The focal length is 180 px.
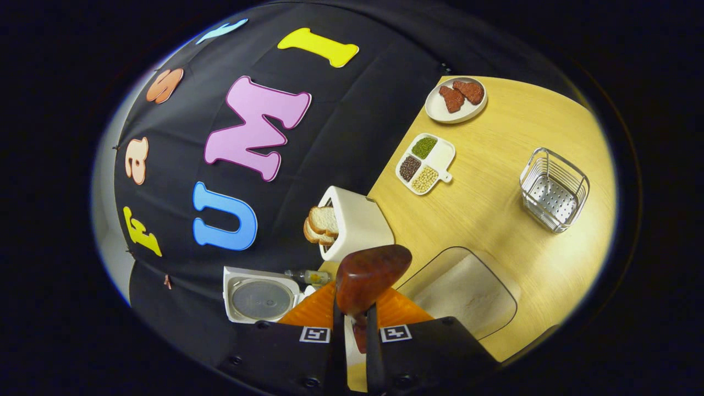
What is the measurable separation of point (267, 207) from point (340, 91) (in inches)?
22.07

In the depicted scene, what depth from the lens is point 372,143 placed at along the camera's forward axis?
0.636 metres

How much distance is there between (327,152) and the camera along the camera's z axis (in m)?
0.603

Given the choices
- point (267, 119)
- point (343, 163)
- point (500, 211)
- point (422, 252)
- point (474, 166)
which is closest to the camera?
point (500, 211)

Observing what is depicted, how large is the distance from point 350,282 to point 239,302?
0.484 meters

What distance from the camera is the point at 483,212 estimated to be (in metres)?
0.271

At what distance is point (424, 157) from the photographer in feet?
1.413

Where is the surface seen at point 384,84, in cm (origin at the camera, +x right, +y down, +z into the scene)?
(12.6, -51.7, 52.3)

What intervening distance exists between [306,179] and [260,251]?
445 millimetres

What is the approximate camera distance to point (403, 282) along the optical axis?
377 mm

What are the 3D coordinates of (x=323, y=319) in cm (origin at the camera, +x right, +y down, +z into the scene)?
(-1.6, 7.3, 7.7)

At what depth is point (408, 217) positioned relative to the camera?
444 millimetres

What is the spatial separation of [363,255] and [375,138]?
2.052 ft

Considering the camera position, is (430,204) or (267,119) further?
(267,119)

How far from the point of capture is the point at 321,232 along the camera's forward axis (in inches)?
17.39

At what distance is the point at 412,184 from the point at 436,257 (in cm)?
22.2

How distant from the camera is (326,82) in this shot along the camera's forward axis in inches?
18.43

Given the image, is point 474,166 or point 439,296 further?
point 474,166

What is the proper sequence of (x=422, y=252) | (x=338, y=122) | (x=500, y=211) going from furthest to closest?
(x=338, y=122)
(x=422, y=252)
(x=500, y=211)

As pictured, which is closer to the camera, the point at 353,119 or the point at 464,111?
the point at 464,111

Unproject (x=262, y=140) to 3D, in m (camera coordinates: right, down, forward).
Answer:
(-0.306, -0.244, 0.508)

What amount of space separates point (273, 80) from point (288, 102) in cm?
12.4

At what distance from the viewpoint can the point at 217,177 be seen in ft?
1.672
